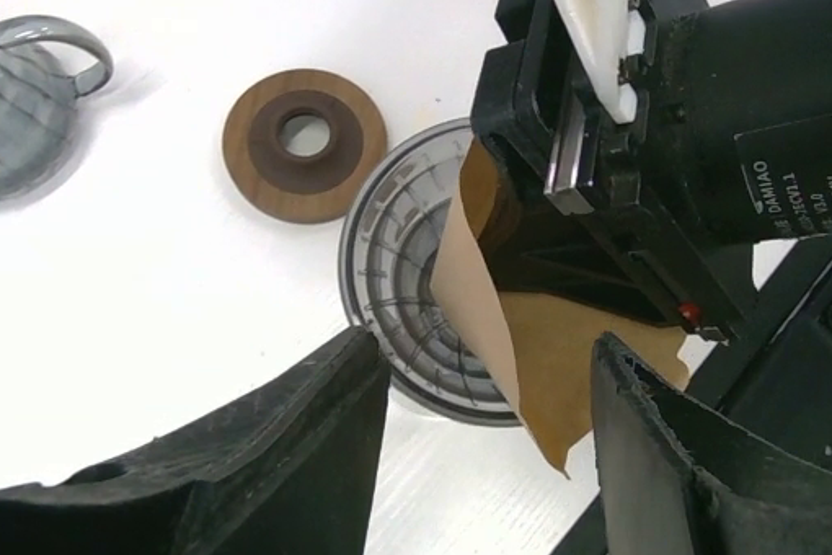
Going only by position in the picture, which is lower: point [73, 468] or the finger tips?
Point [73, 468].
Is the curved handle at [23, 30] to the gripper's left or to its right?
Left.
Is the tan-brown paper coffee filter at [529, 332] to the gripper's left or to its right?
Right.
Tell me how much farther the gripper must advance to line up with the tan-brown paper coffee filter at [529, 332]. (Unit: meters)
0.045 m.
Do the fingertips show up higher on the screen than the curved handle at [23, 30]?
No.
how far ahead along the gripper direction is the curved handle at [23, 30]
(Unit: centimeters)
22.9 cm.
